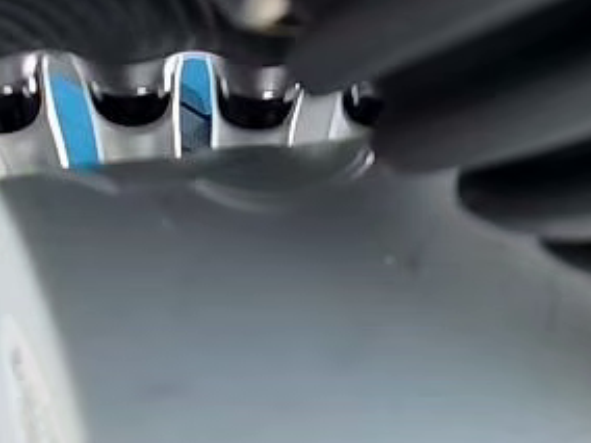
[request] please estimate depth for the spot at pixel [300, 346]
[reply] approximately 72 mm
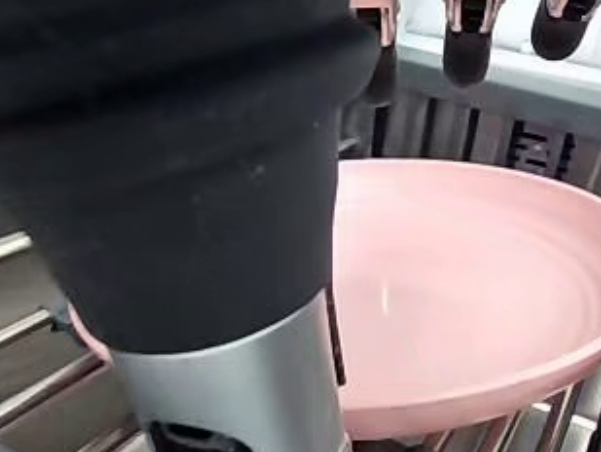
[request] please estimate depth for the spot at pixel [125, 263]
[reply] approximately 61 mm
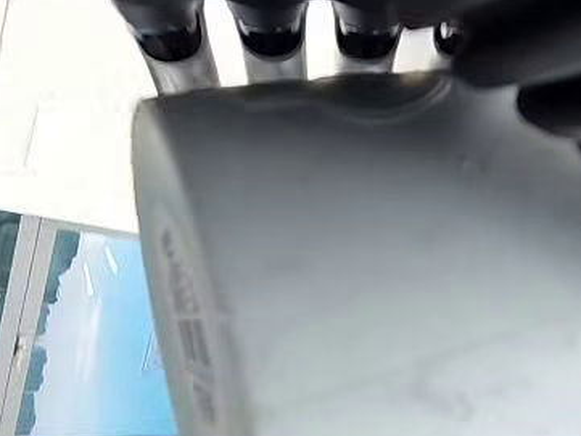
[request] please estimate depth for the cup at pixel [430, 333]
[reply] approximately 68 mm
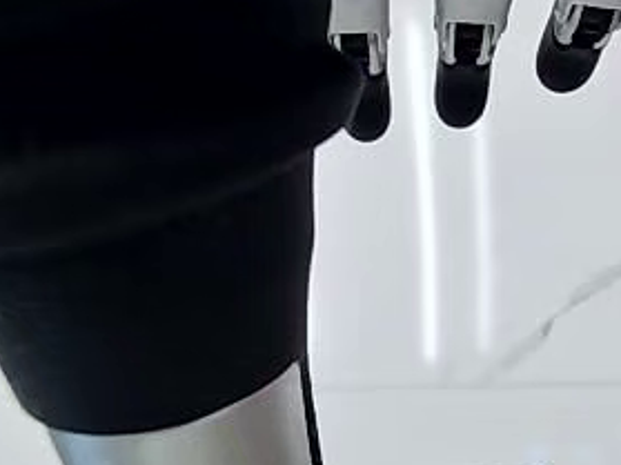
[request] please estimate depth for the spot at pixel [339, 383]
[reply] approximately 630 mm
